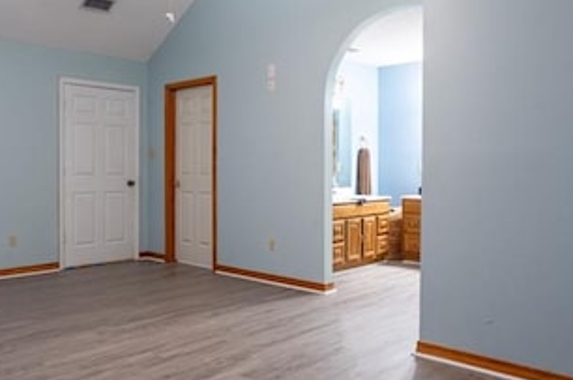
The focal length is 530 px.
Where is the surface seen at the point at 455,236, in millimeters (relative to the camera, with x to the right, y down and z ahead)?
(967, 263, 3135)

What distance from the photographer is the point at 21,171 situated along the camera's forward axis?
548 centimetres

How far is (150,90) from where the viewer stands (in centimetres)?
654

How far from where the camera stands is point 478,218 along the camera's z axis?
305 centimetres

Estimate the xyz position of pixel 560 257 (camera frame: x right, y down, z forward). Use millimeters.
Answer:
(1381, 335, 2793)

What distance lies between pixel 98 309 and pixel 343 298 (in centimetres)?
203

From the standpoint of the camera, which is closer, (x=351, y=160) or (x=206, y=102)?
(x=206, y=102)

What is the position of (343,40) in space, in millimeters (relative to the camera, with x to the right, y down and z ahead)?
(478, -1292, 4540)

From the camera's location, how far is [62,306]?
4279 millimetres

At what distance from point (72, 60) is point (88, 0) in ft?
2.77

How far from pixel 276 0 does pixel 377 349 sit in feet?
10.9

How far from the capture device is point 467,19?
3.03m

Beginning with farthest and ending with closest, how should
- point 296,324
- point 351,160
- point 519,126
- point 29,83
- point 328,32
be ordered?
point 351,160 → point 29,83 → point 328,32 → point 296,324 → point 519,126

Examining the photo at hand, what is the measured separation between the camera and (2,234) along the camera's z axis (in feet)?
17.6

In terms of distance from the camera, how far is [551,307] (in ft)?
9.29

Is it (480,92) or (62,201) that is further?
(62,201)

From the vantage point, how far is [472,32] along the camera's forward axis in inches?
119

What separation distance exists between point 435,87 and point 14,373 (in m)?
2.88

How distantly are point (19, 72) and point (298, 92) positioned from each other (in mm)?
3012

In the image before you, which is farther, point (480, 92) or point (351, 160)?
point (351, 160)

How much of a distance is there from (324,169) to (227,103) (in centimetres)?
145

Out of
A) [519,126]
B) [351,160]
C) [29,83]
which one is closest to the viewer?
[519,126]

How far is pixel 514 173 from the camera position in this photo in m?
2.92
